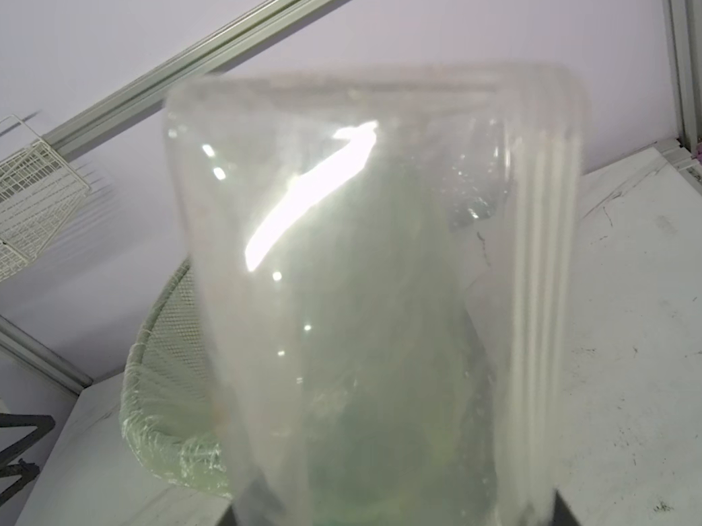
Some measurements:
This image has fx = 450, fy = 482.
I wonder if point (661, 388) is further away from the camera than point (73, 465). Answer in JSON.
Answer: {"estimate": false}
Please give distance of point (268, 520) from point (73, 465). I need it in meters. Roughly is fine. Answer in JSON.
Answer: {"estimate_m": 0.91}
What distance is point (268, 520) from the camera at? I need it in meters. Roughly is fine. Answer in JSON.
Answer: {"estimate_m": 0.08}
